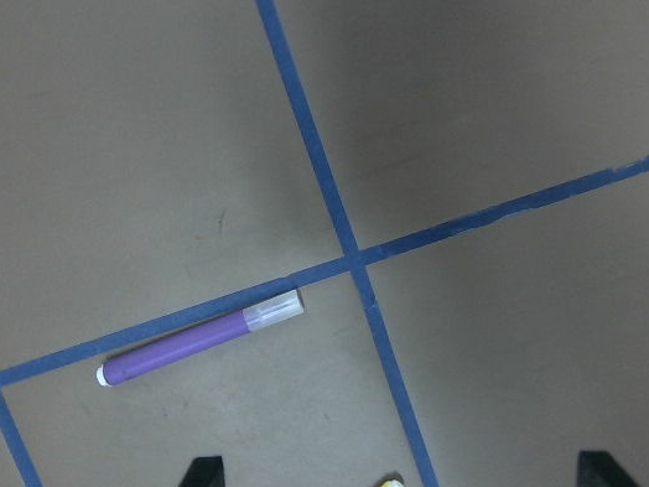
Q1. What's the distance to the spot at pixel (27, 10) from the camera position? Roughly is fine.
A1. About 33 cm.

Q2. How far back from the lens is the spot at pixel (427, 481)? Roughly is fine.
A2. About 37 cm.

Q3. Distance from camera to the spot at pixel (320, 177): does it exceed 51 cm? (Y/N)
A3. N.

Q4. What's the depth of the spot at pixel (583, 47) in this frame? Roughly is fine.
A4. About 35 cm.

